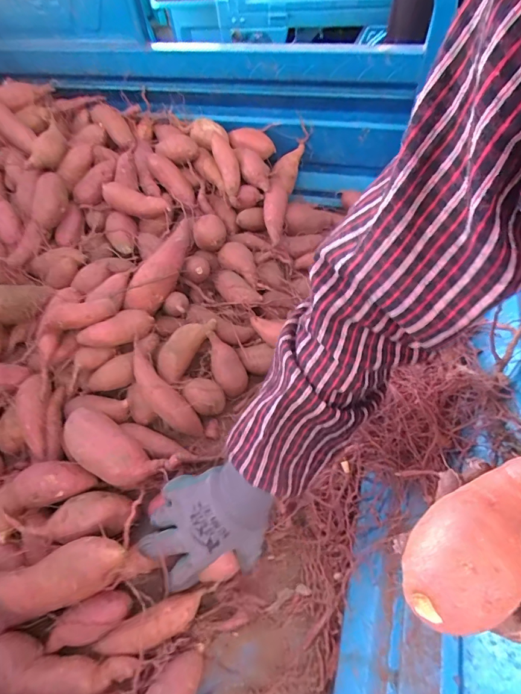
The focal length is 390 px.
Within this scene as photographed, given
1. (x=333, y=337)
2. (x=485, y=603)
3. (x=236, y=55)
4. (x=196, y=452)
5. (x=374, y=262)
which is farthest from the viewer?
(x=236, y=55)

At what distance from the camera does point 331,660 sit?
0.404 m

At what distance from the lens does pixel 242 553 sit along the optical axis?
413 millimetres

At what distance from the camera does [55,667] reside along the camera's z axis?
15.45 inches

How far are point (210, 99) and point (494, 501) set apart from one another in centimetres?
77.7

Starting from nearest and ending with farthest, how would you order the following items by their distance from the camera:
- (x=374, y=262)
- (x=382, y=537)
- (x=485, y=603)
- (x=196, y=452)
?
(x=485, y=603) < (x=374, y=262) < (x=382, y=537) < (x=196, y=452)

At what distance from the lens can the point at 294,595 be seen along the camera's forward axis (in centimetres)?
44.4

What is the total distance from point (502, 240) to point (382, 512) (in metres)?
0.339

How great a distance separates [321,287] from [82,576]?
385 millimetres

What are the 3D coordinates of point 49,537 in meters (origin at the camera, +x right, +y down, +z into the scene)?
(-0.243, 0.219, 0.450)

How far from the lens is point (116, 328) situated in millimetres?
574

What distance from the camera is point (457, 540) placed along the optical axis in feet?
0.606

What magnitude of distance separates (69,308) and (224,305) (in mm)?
226

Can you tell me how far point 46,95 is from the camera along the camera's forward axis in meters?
0.740

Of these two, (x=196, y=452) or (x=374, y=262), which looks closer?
(x=374, y=262)

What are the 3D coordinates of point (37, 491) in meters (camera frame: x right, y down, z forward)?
(-0.261, 0.169, 0.457)

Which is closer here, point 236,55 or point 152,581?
point 152,581

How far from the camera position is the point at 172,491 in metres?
0.424

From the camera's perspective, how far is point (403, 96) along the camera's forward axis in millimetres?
628

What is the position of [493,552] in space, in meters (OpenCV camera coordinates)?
(0.107, 0.094, 0.180)

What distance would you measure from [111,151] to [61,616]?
2.339ft

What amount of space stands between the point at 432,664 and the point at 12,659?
405 millimetres

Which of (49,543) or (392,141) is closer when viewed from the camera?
(49,543)
